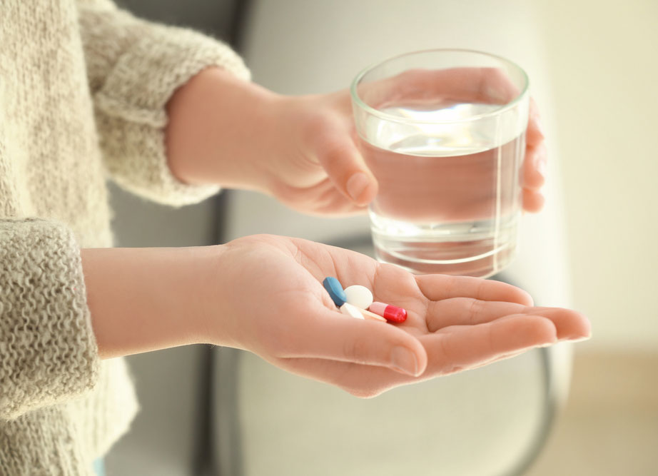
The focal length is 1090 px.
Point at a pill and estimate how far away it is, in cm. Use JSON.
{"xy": [389, 312], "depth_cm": 44.2}
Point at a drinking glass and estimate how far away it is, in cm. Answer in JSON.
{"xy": [443, 158], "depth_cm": 47.8}
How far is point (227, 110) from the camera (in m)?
0.585
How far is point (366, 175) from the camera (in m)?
0.493
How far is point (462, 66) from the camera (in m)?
0.530
